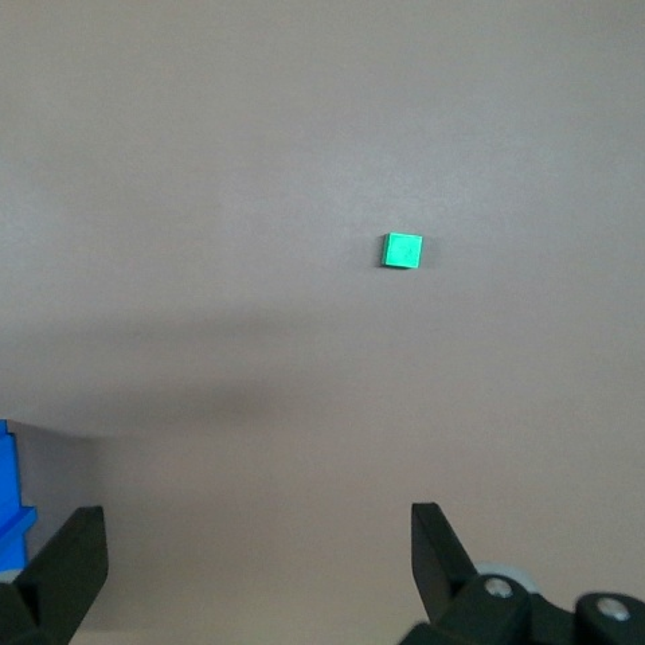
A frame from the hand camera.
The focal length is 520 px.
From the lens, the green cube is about 22 inches away.
